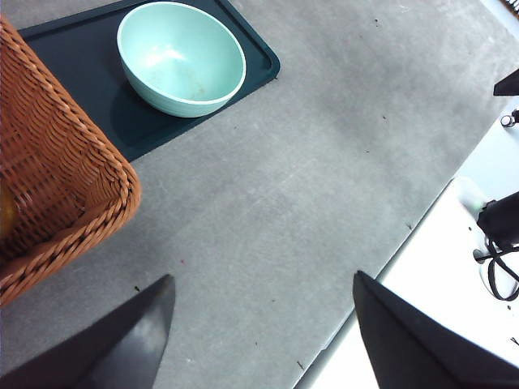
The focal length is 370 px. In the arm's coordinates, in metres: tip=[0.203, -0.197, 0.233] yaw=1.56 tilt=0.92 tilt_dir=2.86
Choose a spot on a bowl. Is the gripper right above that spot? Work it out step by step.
Bowl: at (182, 60)
Spot straight below the gripper: (179, 354)
Offset right in the picture ≈ -0.033 m
Offset up in the picture ≈ 0.296 m
Picture right, in the arm's axes = (cos(yaw), sin(yaw)) = (cos(1.56), sin(1.56)) = (0.011, 1.000)
Picture up, in the arm's axes = (-sin(yaw), cos(yaw)) = (-1.000, 0.011)
Move = offset right * picture right + offset up * picture up = -0.033 * (0.011, 1.000) + 0.296 * (-1.000, 0.011) = (-0.296, -0.030) m
Goal = tip + move = (0.203, -0.197) + (-0.296, -0.030) = (-0.093, -0.227) m
Length of the move = sqrt((-0.296)^2 + (-0.030)^2) = 0.298 m
Lined up (within 0.02 m)? 0.298 >= 0.02, so no
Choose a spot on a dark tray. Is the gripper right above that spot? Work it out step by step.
Dark tray: at (76, 44)
Spot straight below the gripper: (179, 354)
Offset right in the picture ≈ -0.137 m
Offset up in the picture ≈ 0.281 m
Picture right, in the arm's axes = (cos(yaw), sin(yaw)) = (cos(1.56), sin(1.56)) = (0.011, 1.000)
Picture up, in the arm's axes = (-sin(yaw), cos(yaw)) = (-1.000, 0.011)
Move = offset right * picture right + offset up * picture up = -0.137 * (0.011, 1.000) + 0.281 * (-1.000, 0.011) = (-0.283, -0.134) m
Goal = tip + move = (0.203, -0.197) + (-0.283, -0.134) = (-0.080, -0.331) m
Length of the move = sqrt((-0.283)^2 + (-0.134)^2) = 0.313 m
Lined up (within 0.02 m)? 0.313 >= 0.02, so no
